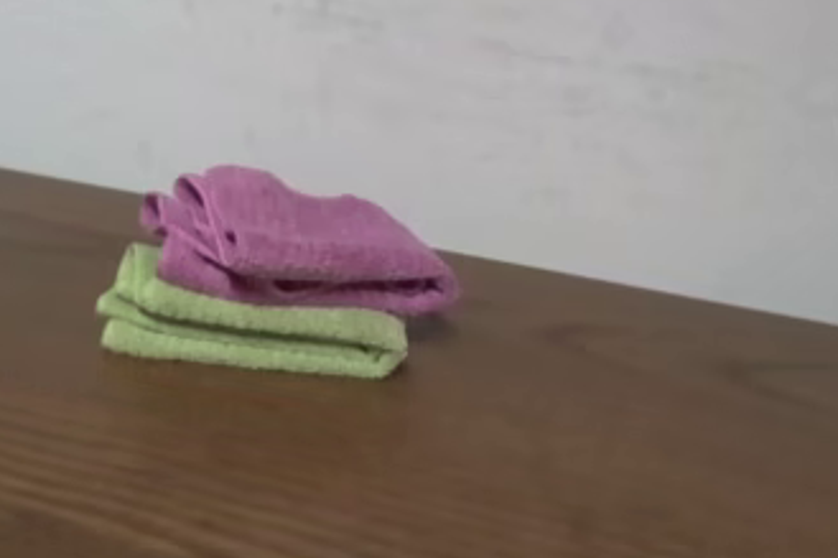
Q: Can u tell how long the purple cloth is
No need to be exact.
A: 17 cm.
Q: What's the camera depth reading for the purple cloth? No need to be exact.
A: 42 cm.
